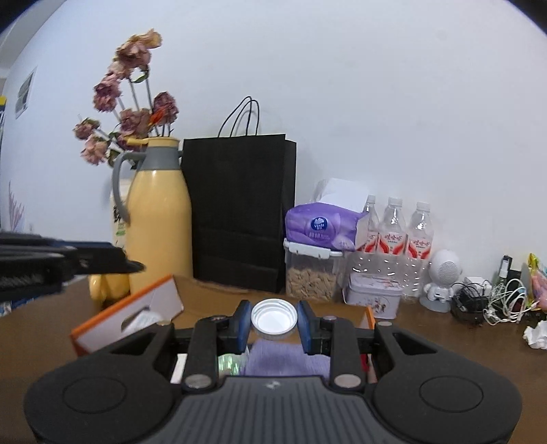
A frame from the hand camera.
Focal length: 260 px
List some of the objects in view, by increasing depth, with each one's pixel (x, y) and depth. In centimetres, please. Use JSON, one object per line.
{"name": "purple cloth", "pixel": [266, 358], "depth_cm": 25.2}
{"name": "dried pink flower", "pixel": [134, 53], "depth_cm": 29.6}
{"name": "dried pink flower", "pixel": [106, 91], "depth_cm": 38.3}
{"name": "dried pink flower", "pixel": [116, 68], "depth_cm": 39.1}
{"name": "yellow thermos jug", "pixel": [157, 214], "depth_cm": 41.5}
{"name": "dried pink flower", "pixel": [164, 101], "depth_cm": 42.8}
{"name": "purple tissue pack", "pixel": [331, 227], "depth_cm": 43.1}
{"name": "dried pink flower", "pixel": [135, 123], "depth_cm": 43.1}
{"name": "dried pink flower", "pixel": [94, 152], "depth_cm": 45.5}
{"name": "clear plastic container", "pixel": [312, 272], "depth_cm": 47.4}
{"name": "clear plastic bottle", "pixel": [421, 232], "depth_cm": 48.1}
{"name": "clear plastic bottle", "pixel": [392, 240], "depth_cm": 49.6}
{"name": "dried pink flower", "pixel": [83, 130], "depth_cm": 50.1}
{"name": "black paper bag", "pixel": [241, 189], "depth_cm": 50.3}
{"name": "clear plastic bottle", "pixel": [370, 246], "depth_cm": 51.1}

